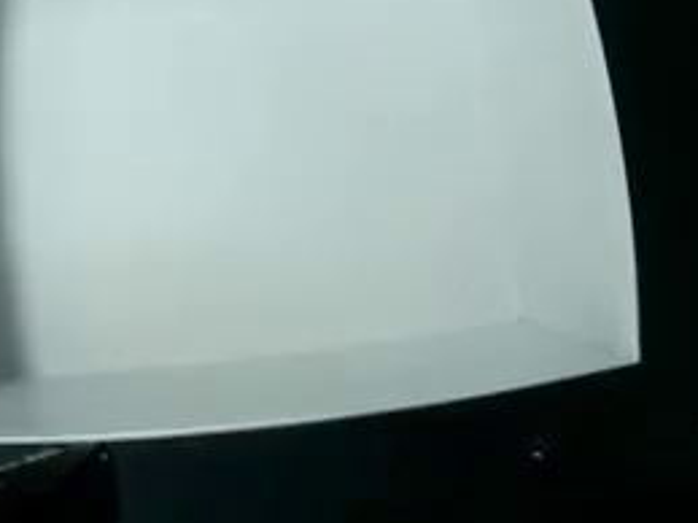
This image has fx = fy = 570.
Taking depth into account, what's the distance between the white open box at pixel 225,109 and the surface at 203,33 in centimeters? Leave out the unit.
5.4
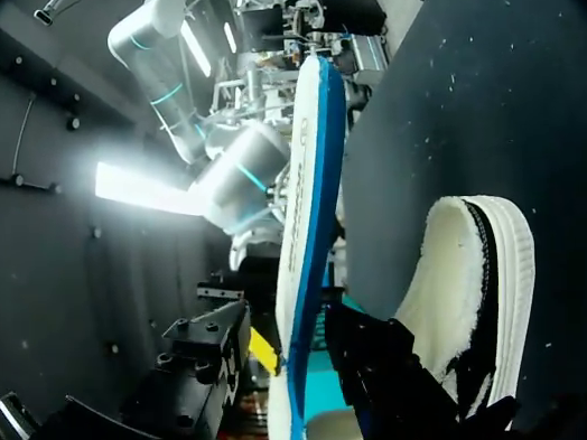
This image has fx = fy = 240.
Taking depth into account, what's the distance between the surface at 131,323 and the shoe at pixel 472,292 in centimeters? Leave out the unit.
344.5
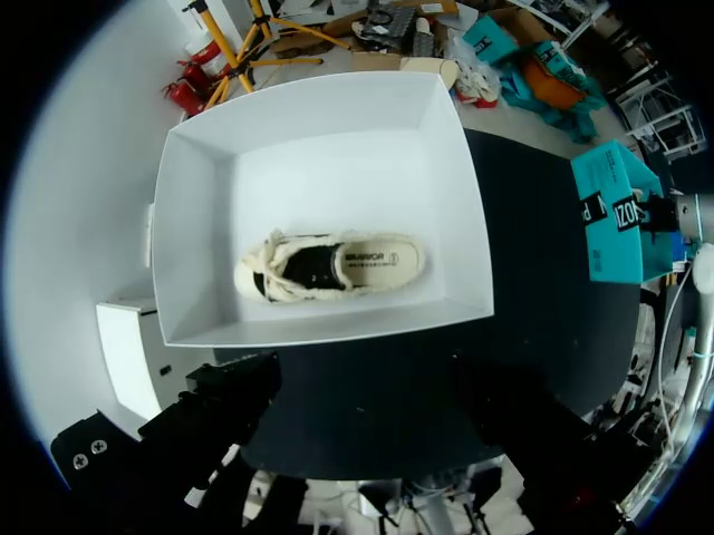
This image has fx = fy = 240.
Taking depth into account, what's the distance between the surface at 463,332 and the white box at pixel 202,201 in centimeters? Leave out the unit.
47.8
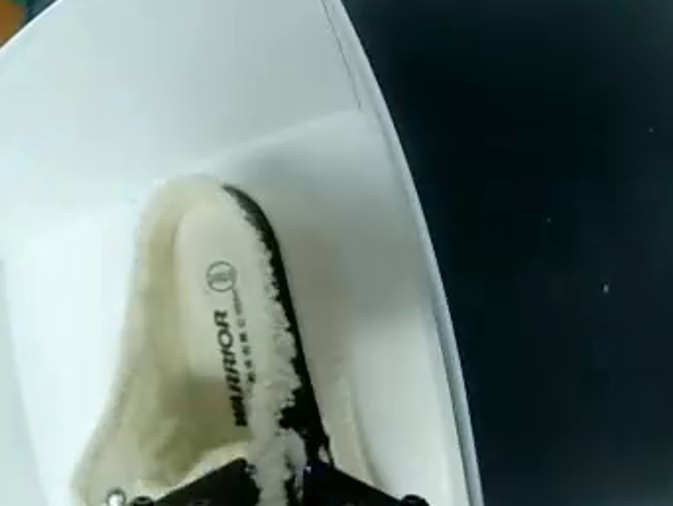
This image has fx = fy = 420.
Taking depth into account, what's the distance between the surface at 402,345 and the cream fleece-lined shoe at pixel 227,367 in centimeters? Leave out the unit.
9.5
